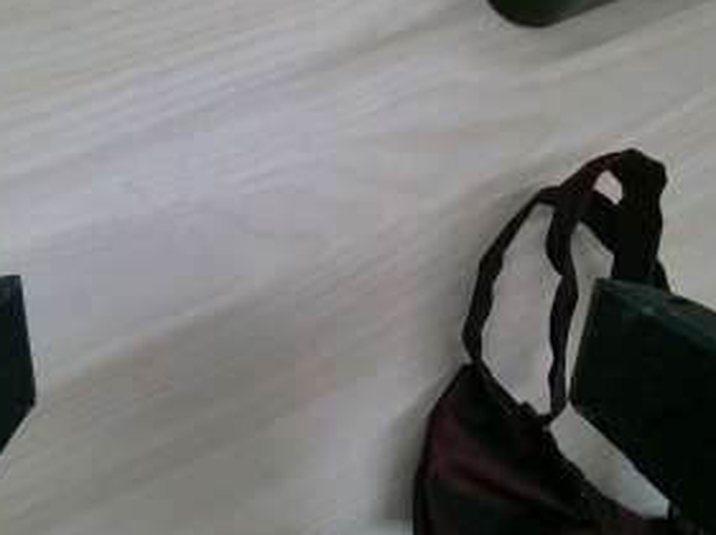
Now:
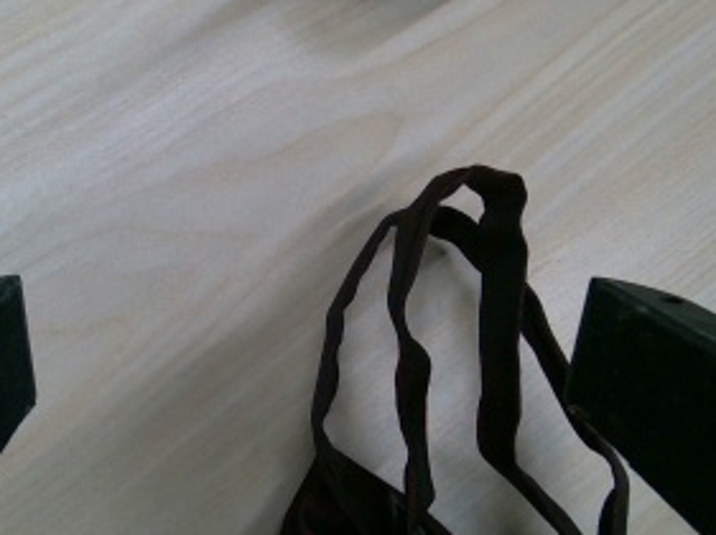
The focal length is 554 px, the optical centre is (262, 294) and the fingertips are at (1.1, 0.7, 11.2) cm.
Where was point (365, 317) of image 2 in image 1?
[513, 269]
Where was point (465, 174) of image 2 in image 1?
[615, 159]
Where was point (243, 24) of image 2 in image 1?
[438, 34]
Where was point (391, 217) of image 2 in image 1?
[544, 192]
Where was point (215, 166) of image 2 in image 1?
[405, 133]
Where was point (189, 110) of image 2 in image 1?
[390, 89]
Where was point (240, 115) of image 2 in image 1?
[429, 99]
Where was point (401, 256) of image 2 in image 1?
[559, 220]
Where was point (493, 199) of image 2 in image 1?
[633, 186]
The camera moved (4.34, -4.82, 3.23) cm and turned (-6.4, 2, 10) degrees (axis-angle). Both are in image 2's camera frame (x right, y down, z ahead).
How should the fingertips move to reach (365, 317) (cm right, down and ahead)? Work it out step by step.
Match in image 1: (513, 269)
Lens distortion: small
Corrected for the turn = (513, 269) rotated by (6.4, -2, -10) degrees = (480, 166)
Disparity in y = 166 - 317 = -151 px
Pixels from centre = 166 - 294 = -128 px
Depth = (focal length · move down - pixels from centre · move ahead) / disparity = (554 · (-4.82) - (-128) · 3.23) / (-151) = (-2670.28 - (-413.44)) / (-151) = -2256.84 / (-151) = 14.9 cm
Right of the camera = (x - centre x) · depth / focal length = (365 - 262) · 14.9 / 554 = 2.8 cm
Down from the camera = (y - centre y) · depth / focal length = (317 - 294) · 14.9 / 554 = 0.6 cm
From the fingertips = (right, down, depth) - fingertips = (2.8, 0.6, 14.9) - (1.1, 0.7, 11.2) = (1.7, -0.1, 3.7) cm
Would the fingertips close on that exact spot? no
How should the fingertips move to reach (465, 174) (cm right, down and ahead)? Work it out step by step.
Match in image 1: (615, 159)
Lens distortion: small
Corrected for the turn = (615, 159) rotated by (6.4, -2, -10) degrees = (567, 35)
Disparity in y = 35 - 174 = -139 px
Pixels from centre = 35 - 294 = -259 px
Depth = (focal length · move down - pixels from centre · move ahead) / disparity = (554 · (-4.82) - (-259) · 3.23) / (-139) = (-2670.28 - (-836.57)) / (-139) = -1833.71 / (-139) = 13.2 cm
Right of the camera = (x - centre x) · depth / focal length = (465 - 262) · 13.2 / 554 = 4.8 cm
Down from the camera = (y - centre y) · depth / focal length = (174 - 294) · 13.2 / 554 = -2.9 cm
From the fingertips = (right, down, depth) - fingertips = (4.8, -2.9, 13.2) - (1.1, 0.7, 11.2) = (3.7, -3.6, 2.0) cm
Would the fingertips close on that exact spot? no
